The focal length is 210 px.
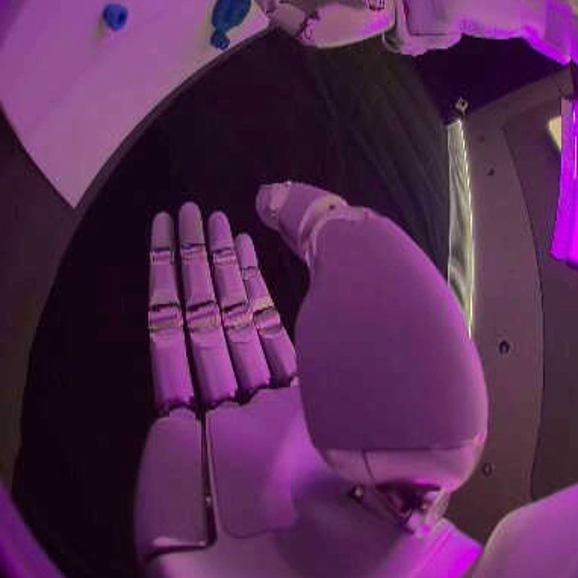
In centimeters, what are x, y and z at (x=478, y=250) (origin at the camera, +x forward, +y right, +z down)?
(130.2, 169.6, -23.8)

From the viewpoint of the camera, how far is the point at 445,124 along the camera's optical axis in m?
1.833

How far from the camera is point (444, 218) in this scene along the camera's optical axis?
1.535m

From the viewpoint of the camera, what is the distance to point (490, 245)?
3.928 ft

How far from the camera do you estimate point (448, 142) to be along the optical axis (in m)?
1.800

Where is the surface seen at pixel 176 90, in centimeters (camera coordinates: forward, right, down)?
(19.2, -15.5, -20.2)

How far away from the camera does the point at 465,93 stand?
1339mm

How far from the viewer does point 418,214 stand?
1.175 m

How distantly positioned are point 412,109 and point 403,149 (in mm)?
512

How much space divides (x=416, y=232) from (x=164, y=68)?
1.427 m

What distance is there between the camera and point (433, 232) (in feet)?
4.437

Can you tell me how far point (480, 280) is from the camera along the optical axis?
124.8 centimetres

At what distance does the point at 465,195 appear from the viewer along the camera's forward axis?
4.966 ft

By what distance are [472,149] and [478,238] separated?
951 mm

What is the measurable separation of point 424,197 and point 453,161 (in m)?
1.232

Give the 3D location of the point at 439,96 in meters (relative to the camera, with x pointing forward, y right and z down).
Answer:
(1.604, 1.859, -1.916)
